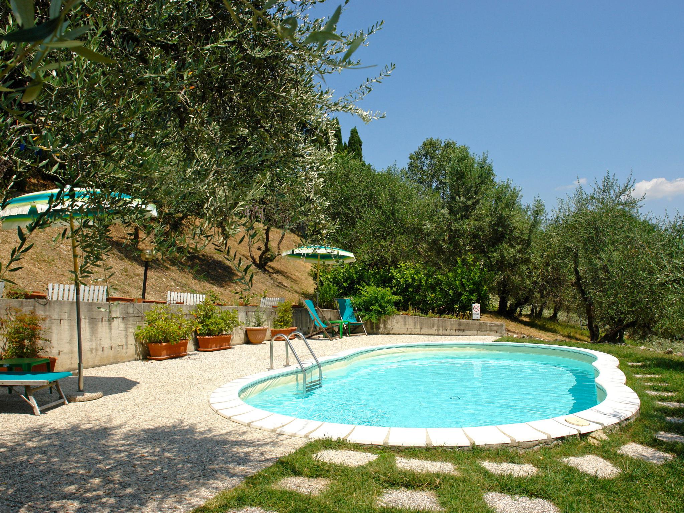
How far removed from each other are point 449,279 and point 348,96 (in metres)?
12.1

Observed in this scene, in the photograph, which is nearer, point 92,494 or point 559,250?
point 92,494

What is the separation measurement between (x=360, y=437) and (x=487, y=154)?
19600 mm

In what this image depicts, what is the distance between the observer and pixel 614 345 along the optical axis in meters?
11.7

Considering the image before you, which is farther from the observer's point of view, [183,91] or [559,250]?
[559,250]

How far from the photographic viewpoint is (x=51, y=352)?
6660 mm

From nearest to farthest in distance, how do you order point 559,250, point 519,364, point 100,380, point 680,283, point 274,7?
point 274,7, point 100,380, point 680,283, point 519,364, point 559,250

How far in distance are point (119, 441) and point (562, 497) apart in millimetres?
3547

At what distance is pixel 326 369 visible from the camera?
8648 millimetres

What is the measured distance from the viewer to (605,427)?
4.00 meters

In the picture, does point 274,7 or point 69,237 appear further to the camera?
point 274,7

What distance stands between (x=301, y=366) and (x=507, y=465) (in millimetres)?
3805

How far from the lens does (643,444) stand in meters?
3.72

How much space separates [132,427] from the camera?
4328 mm

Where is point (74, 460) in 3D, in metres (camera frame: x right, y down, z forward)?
(-2.08, 1.59, 3.39)

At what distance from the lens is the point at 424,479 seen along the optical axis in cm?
289

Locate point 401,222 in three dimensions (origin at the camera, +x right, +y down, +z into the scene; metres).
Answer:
(2.35, -1.33, 17.31)

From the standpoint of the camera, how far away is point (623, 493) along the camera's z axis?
8.82 ft

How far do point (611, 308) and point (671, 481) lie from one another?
12.6m

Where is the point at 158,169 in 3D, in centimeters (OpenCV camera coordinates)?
(-112, -53, 265)

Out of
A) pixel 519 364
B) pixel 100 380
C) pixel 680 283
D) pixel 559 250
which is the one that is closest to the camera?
pixel 100 380

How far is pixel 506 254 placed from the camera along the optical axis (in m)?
18.8

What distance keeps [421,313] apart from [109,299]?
10313mm
